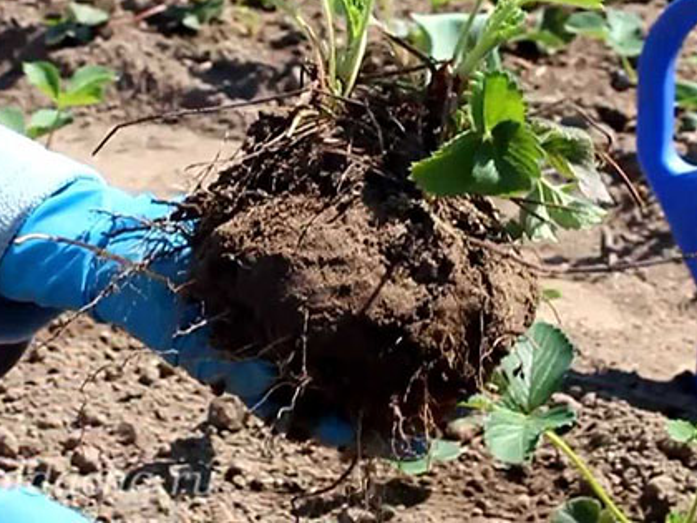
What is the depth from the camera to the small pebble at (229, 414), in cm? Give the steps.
Opposite edges: (206, 414), (247, 414)
True size across the view ~ 2.2 cm
Size in pixels = 247 - 206 = 41 px
Focal length ~ 2690 px
Depth = focal length * true size / size in pixels = 2690 * 2.2 / 41 = 144.3 cm
